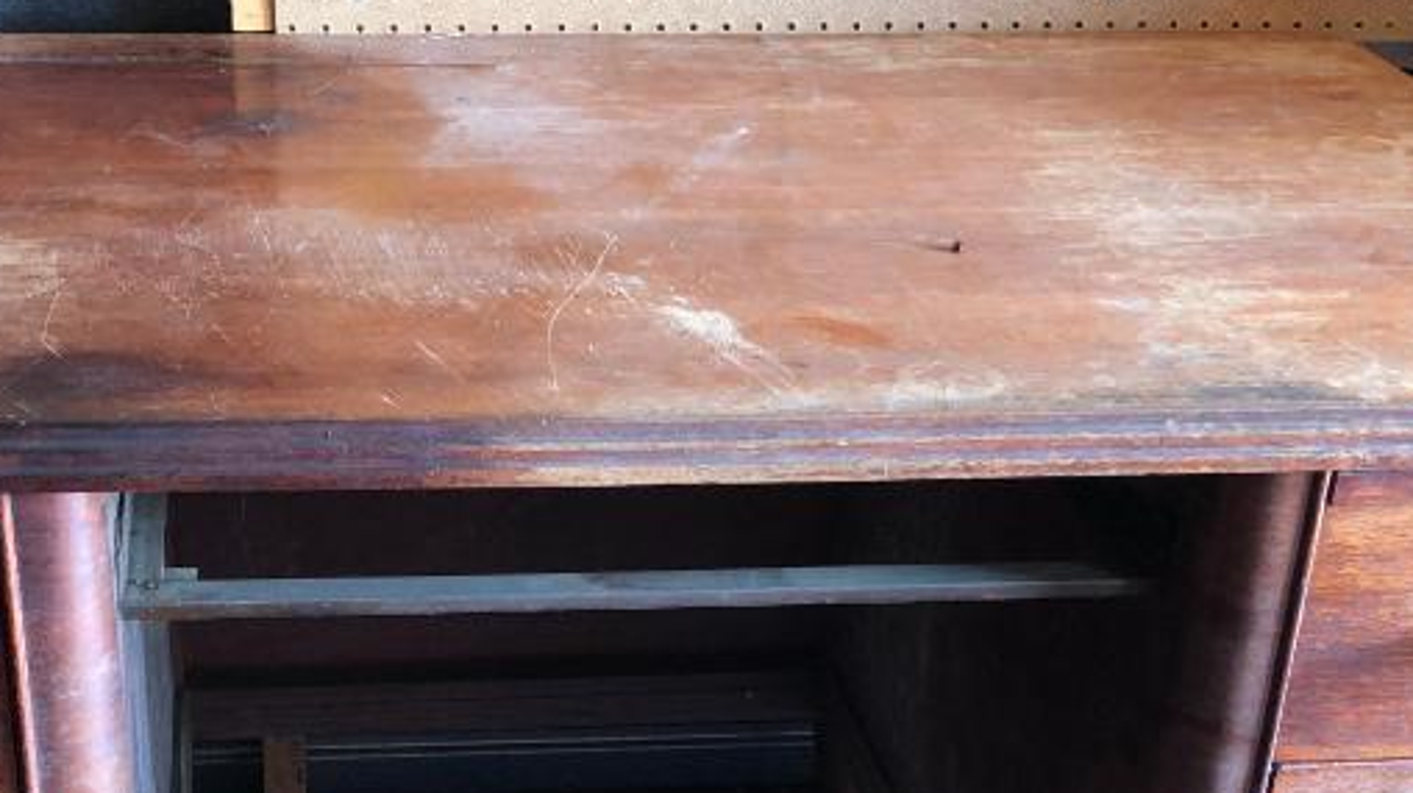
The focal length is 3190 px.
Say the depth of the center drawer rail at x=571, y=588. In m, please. about 1.841 meters
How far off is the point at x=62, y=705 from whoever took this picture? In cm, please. about 171.8 centimeters
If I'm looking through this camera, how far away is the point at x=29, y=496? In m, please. about 1.653 meters
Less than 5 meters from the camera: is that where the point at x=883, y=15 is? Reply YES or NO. YES
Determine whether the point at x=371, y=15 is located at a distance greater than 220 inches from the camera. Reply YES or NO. NO
